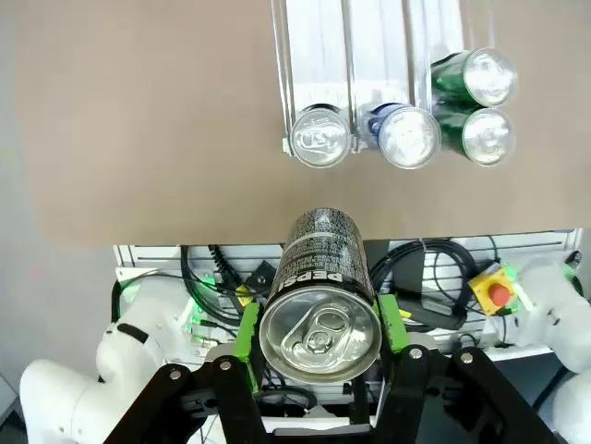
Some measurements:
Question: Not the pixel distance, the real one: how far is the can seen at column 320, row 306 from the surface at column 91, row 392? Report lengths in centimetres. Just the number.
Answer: 43.5

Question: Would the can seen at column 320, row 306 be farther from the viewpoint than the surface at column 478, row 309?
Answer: No.

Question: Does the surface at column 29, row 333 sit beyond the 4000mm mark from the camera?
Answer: No.

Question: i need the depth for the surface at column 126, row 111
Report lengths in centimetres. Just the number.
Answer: 40.9

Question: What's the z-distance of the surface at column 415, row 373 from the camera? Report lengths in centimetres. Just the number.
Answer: 9.3

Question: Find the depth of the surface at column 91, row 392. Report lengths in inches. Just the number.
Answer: 14.7

